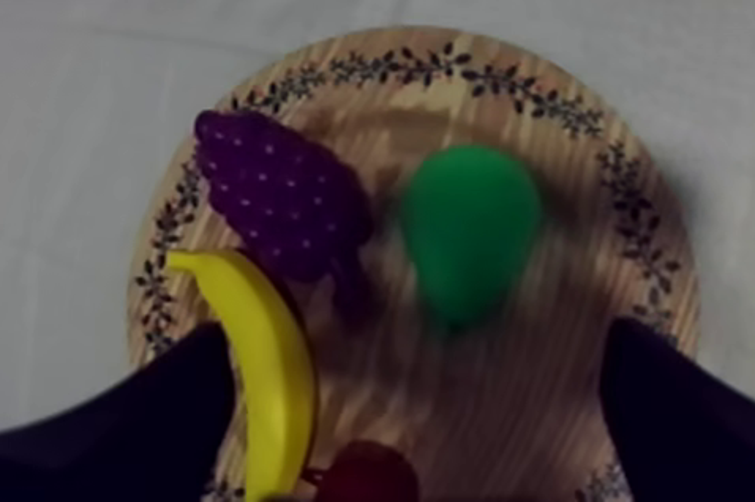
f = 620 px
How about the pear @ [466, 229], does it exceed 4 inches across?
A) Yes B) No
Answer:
B)
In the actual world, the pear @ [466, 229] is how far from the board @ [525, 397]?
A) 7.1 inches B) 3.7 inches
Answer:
B)
